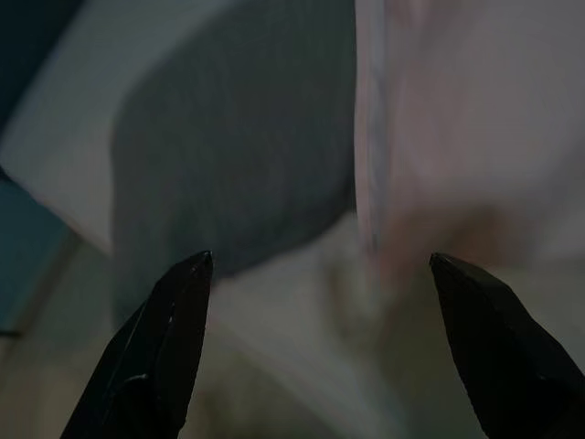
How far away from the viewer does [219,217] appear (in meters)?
0.24

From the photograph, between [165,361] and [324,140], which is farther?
[324,140]

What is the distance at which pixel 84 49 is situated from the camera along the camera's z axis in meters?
0.79

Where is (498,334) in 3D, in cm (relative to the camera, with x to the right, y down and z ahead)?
(4.4, 2.6, 7.9)

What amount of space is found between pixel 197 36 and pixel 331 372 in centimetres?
28.4

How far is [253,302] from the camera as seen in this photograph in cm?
32.1

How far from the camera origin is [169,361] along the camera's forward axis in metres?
0.07

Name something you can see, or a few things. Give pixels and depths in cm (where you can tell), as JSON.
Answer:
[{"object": "grey pillow", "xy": [228, 155], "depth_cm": 23.6}, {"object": "pink pillow", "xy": [457, 136]}]

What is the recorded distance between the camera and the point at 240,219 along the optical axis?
244 mm

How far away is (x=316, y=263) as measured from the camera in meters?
0.31

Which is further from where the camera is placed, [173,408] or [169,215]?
[169,215]

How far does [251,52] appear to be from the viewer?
0.813ft

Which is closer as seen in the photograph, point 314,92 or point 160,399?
point 160,399

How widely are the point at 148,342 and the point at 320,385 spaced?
0.787ft

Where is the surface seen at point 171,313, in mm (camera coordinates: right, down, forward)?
(-26, 21, 80)

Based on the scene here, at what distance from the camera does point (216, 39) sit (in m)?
0.28

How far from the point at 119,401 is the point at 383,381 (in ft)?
0.77

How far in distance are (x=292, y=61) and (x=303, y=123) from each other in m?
0.04
